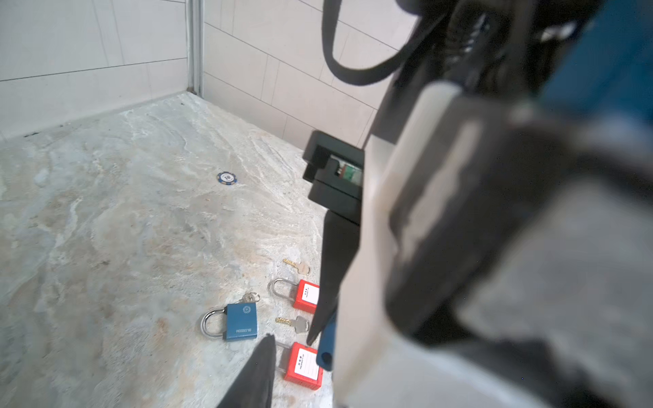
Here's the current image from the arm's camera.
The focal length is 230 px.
In this photo, of the blue-and-white poker chip at column 225, row 177 and the ringed key at column 250, row 297, the more distant one is the blue-and-white poker chip.
Between the spot at pixel column 207, row 239 and the spot at pixel column 324, row 166, the lens is nearest to the spot at pixel column 324, row 166.
The photo places the spot at pixel column 371, row 40 at a depth of 569 mm.
Measured point to point, the ringed key at column 250, row 297 and the spot at pixel column 67, row 205 are 307 mm apart.
The spot at pixel column 203, row 327 sits 292 mm from the camera.
From where the picture was taken, the spot at pixel column 232, row 369 is about 280 mm away.
